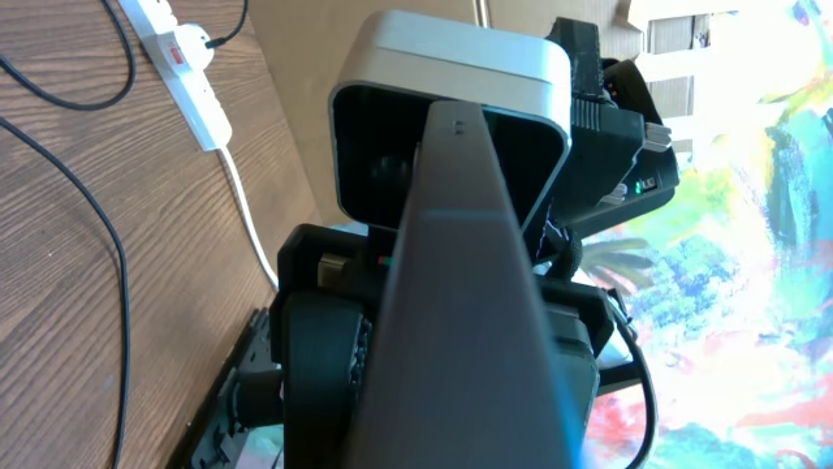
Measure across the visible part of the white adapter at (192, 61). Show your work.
True span ≈ 6.8 cm
Edges: (163, 78), (212, 51)
Span in the image = √((212 - 163)² + (78 - 51)²) = 56 px
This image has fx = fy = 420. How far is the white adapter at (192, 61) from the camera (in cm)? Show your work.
Depth = focal length × true span / span in the image = 420 × 6.8 / 56 = 51.0 cm
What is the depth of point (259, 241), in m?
0.689
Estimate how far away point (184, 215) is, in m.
0.512
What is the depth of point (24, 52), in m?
0.346
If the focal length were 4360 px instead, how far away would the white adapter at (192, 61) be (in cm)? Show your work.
Depth = focal length × true span / span in the image = 4360 × 6.8 / 56 = 529.4 cm
